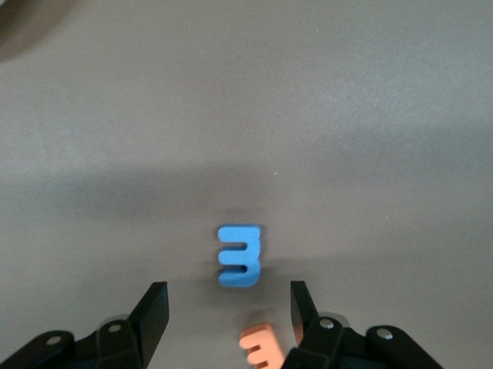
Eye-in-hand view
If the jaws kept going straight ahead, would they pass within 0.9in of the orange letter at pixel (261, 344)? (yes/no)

no

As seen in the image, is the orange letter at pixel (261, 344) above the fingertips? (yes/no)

no

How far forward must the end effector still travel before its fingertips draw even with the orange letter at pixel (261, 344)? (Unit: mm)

11mm

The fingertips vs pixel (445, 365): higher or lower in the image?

higher

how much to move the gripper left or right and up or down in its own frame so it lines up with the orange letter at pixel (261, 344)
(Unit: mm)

19mm to the right and 38mm down

